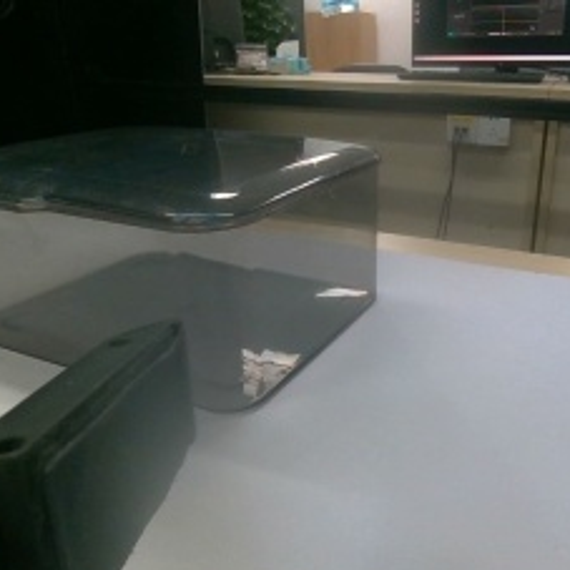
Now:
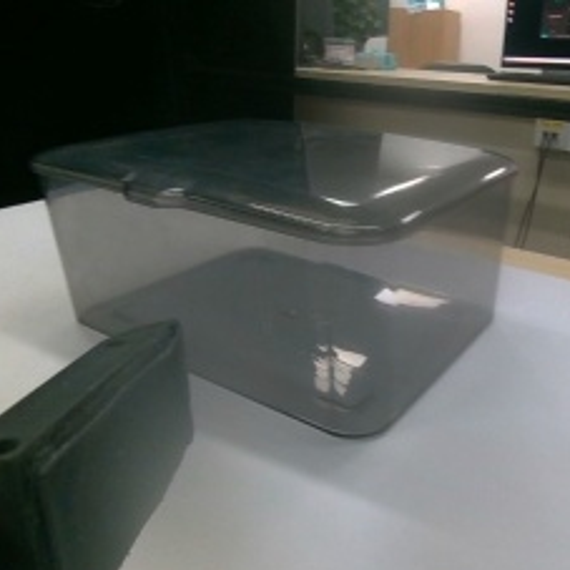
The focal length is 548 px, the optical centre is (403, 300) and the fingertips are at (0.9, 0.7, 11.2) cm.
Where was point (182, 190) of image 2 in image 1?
[44, 194]
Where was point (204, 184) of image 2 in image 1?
[67, 187]
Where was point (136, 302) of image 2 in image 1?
[26, 311]
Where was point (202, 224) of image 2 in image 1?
[68, 225]
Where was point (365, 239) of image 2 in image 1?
[216, 226]
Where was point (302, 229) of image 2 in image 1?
[156, 221]
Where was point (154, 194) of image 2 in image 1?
[17, 200]
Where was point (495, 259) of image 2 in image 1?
[372, 243]
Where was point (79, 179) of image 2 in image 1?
out of view
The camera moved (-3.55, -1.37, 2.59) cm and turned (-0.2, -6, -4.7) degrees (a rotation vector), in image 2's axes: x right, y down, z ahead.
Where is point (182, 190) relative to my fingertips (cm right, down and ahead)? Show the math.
Match in image 1: (44, 194)
Lens distortion: small
Corrected for the turn = (44, 194) rotated by (0.2, 6, 4.7) degrees = (130, 173)
Disparity in x = 130 − 182 = -52 px
Pixels from centre = 130 − 403 = -273 px
Depth = (focal length × move right − pixels from centre × move ahead) ÷ disparity = (548 × (-3.55) − (-273) × 2.59) ÷ (-52) = (-1945.4 − (-707.07)) ÷ (-52) = -1238.33 ÷ (-52) = 23.8 cm
Right of the camera = (x − centre x) × depth ÷ focal length = (182 − 403) × 23.8 ÷ 548 = -9.6 cm
Down from the camera = (y − centre y) × depth ÷ focal length = (190 − 300) × 23.8 ÷ 548 = -4.8 cm
Offset = (right, down, depth) − fingertips = (-9.6, -4.8, 23.8) − (0.9, 0.7, 11.2) = (-10.5, -5.5, 12.6) cm
Between the fingers? no
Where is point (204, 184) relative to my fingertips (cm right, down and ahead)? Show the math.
Match in image 1: (67, 187)
Lens distortion: small
Corrected for the turn = (67, 187) rotated by (0.2, 6, 4.7) degrees = (151, 168)
Disparity in x = 151 − 204 = -53 px
Pixels from centre = 151 − 403 = -252 px
Depth = (focal length × move right − pixels from centre × move ahead) ÷ disparity = (548 × (-3.55) − (-252) × 2.59) ÷ (-53) = (-1945.4 − (-652.68)) ÷ (-53) = -1292.72 ÷ (-53) = 24.4 cm
Right of the camera = (x − centre x) × depth ÷ focal length = (204 − 403) × 24.4 ÷ 548 = -8.9 cm
Down from the camera = (y − centre y) × depth ÷ focal length = (184 − 300) × 24.4 ÷ 548 = -5.2 cm
Offset = (right, down, depth) − fingertips = (-8.9, -5.2, 24.4) − (0.9, 0.7, 11.2) = (-9.8, -5.9, 13.2) cm
Between the fingers? no
